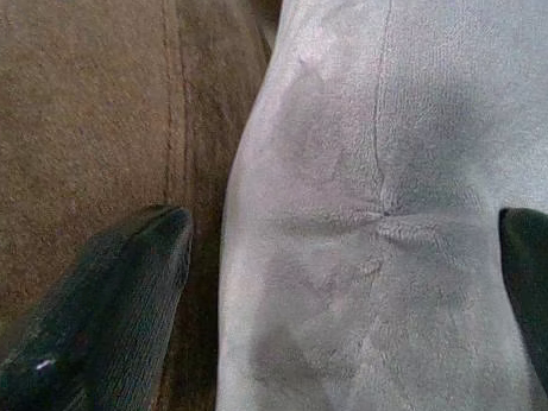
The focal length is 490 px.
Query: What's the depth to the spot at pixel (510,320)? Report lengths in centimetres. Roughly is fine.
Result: 10 centimetres.
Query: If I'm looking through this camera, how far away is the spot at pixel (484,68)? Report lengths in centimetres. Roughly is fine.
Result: 12 centimetres.
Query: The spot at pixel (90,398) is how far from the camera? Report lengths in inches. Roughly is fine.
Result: 3 inches.
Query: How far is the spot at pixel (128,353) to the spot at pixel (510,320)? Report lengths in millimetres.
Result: 76 millimetres.
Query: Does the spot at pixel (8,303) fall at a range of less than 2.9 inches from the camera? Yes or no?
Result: No.
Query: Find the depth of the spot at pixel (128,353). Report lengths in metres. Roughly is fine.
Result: 0.08 metres.
